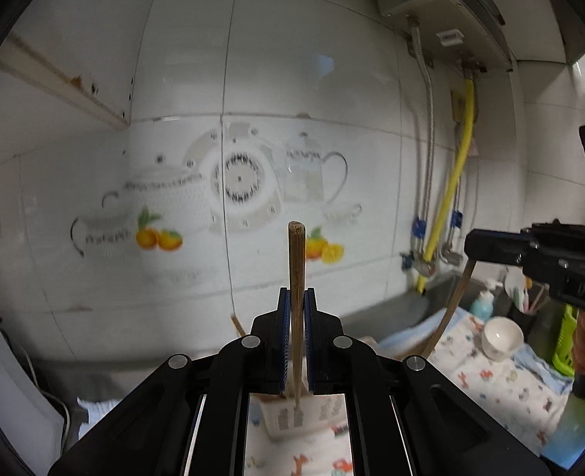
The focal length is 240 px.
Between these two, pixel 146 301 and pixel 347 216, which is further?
pixel 347 216

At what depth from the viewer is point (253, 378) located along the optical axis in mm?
69

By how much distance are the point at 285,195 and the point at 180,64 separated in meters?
0.241

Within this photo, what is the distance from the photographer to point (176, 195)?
27.3 cm

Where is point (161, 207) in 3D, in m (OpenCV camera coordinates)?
(-0.168, -0.038, 0.269)

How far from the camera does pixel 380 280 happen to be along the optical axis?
18.80 inches

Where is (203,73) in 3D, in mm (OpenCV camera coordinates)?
(-117, -211, 237)

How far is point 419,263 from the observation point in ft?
1.497

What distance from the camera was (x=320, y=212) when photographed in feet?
1.209

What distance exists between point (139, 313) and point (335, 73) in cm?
47.7

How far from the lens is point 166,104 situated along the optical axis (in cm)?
23.2

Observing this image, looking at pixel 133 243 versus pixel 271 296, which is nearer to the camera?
pixel 133 243

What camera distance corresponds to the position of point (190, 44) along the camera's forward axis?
8.42 inches

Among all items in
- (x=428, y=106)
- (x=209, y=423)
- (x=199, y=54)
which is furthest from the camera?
(x=428, y=106)

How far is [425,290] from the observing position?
53.8 cm

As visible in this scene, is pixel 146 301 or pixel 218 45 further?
pixel 146 301

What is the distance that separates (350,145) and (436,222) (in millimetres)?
293

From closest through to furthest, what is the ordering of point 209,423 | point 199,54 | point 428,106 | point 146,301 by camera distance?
point 209,423 → point 199,54 → point 146,301 → point 428,106

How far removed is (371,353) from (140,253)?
12.03 inches

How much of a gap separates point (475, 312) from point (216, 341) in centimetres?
62.7

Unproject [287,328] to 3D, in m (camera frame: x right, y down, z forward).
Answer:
(-0.002, 0.037, 0.093)

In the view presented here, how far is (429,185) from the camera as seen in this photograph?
16.03 inches

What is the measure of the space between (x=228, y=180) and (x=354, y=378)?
0.926ft
